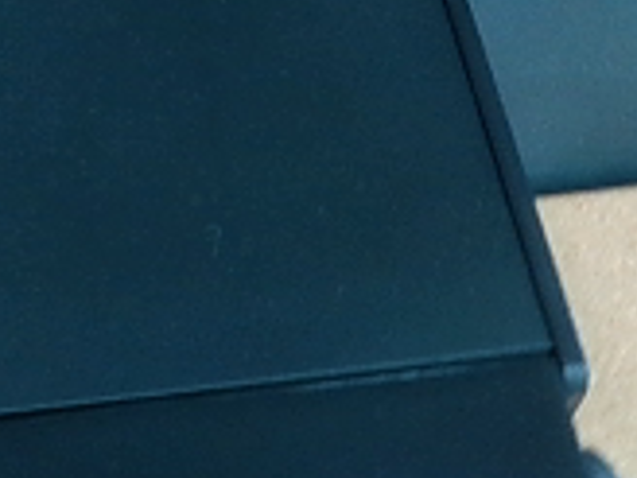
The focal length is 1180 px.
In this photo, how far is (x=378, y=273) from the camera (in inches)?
8.76

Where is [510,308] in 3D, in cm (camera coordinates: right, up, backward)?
(3.5, -1.3, -22.1)

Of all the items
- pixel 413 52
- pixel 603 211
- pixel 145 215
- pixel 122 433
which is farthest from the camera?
pixel 603 211

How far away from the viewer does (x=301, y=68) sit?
0.248 metres

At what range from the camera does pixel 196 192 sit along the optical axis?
0.749 feet

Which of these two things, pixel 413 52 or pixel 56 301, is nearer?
pixel 56 301

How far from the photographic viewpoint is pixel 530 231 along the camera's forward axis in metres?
0.230

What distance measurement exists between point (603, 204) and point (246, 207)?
0.418 meters

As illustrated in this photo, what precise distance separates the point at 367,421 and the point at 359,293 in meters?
0.025

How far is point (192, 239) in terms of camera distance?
223mm

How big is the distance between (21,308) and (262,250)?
0.045 m

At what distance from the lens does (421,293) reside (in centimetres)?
22.1

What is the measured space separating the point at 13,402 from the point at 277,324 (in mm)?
48

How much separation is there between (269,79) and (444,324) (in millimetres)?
65

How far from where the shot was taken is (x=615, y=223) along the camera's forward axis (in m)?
0.609

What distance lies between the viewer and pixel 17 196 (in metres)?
0.224

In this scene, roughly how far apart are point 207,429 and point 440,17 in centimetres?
10.8

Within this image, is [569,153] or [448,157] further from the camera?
[569,153]

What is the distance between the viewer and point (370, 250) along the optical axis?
0.225m

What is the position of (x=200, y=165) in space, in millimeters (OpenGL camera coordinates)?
(-23, 14, -232)

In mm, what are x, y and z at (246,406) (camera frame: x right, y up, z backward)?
(-12, -29, -206)

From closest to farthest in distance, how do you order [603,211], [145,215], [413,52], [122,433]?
[122,433], [145,215], [413,52], [603,211]
